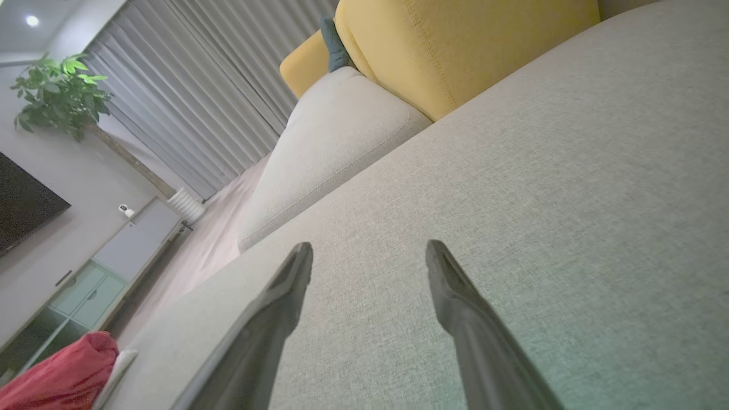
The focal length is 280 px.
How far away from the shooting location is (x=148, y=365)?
1.225 feet

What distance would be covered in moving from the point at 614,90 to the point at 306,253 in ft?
0.930

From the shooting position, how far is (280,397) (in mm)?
200

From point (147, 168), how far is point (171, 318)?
3.507m

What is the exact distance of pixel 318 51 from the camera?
2.377m

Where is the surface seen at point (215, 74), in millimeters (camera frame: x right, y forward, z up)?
(-1744, 3223, 1791)

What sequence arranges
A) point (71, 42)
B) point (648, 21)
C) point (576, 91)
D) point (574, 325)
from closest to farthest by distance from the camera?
point (574, 325), point (576, 91), point (648, 21), point (71, 42)

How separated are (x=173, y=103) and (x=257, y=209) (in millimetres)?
3622

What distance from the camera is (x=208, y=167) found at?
12.323 feet

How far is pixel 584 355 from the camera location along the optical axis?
123mm

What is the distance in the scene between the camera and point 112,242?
2.179 metres

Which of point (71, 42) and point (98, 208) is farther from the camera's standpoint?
point (71, 42)

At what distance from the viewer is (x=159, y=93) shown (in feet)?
10.647

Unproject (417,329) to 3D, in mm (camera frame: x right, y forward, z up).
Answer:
(33, 176, -63)

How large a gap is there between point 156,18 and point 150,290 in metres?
2.860

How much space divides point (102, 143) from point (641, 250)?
4.178m

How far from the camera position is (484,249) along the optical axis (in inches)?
7.29

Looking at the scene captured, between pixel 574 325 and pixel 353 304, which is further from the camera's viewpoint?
pixel 353 304

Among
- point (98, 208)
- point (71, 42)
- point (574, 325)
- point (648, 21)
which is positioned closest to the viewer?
point (574, 325)

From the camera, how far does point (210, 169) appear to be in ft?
12.385

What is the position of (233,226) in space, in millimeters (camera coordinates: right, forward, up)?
(-1009, 2153, 14)

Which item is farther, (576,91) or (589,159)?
(576,91)
